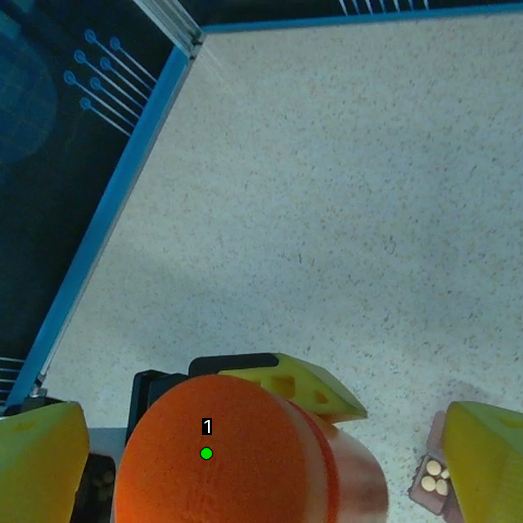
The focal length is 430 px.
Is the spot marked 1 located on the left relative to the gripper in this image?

Yes

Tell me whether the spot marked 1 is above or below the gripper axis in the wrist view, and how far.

Down 0.3 inches

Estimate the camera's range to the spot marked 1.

3.7 inches

